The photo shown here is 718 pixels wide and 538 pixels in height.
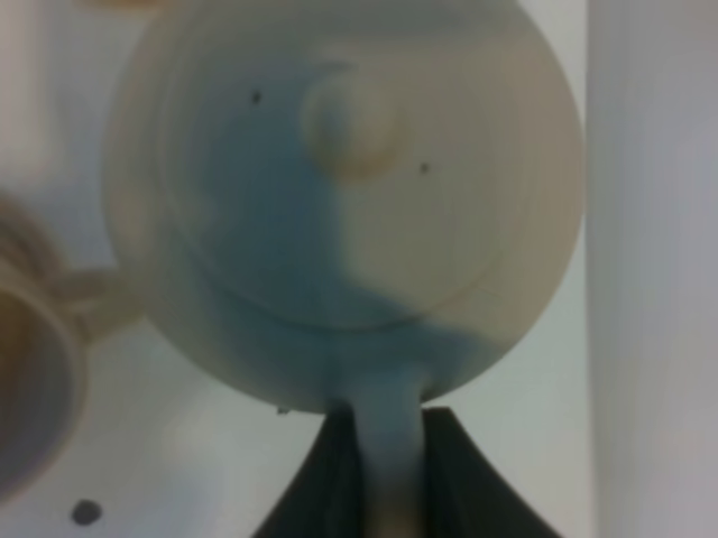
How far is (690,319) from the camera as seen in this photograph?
0.410 m

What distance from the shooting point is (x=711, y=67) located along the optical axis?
0.392m

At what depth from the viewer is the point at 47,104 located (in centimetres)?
15.8

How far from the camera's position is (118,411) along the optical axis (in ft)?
0.613

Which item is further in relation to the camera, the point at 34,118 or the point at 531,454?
the point at 531,454

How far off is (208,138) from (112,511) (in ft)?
0.365

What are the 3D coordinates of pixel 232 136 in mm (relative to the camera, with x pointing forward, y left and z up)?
(151, 28, 31)

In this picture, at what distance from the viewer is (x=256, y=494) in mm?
229

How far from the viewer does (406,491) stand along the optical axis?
10.0 cm

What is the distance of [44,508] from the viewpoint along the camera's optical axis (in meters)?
0.178

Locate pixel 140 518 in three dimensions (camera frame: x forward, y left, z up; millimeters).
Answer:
(199, 63, -71)

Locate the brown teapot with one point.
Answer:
(347, 189)

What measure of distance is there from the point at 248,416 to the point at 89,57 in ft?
0.382

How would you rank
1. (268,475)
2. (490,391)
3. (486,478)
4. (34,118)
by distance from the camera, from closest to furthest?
(486,478), (34,118), (268,475), (490,391)

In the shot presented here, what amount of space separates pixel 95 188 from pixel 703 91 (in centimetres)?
35.4

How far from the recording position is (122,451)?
190mm

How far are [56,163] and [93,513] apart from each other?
0.096 m

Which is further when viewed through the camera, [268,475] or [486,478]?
[268,475]
